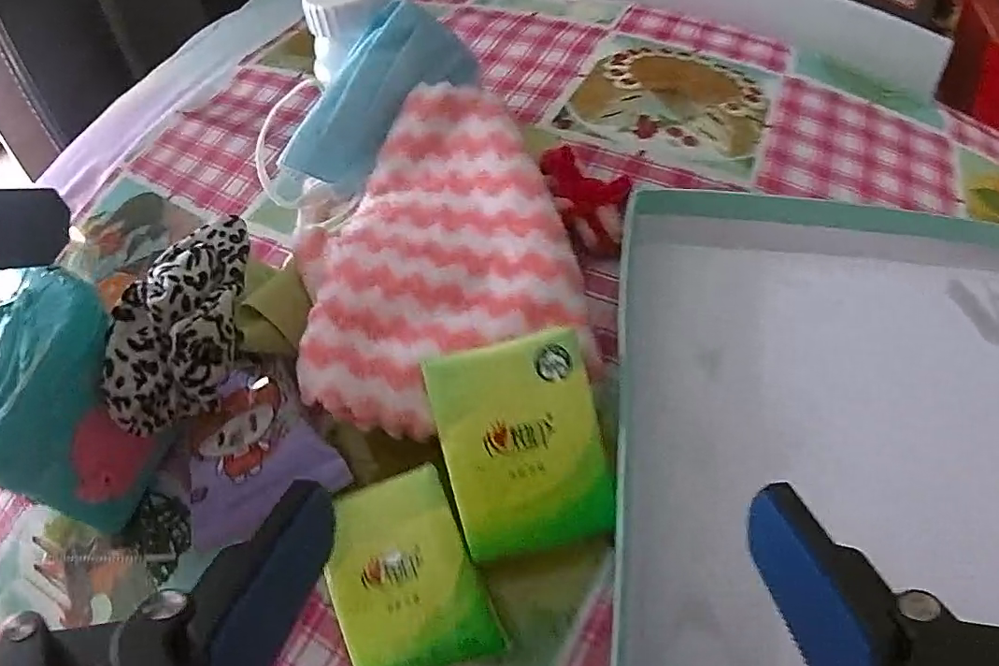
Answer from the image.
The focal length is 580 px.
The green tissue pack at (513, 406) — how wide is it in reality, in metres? 0.046 metres or so.
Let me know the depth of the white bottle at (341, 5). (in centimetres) Roughly 21.6 centimetres.
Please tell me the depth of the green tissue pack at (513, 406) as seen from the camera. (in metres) The depth is 0.166 metres.
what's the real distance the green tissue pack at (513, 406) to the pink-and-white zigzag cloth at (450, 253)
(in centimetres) I'd say 7.2 centimetres.
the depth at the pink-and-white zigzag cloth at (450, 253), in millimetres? The pink-and-white zigzag cloth at (450, 253) sits about 212 millimetres away.
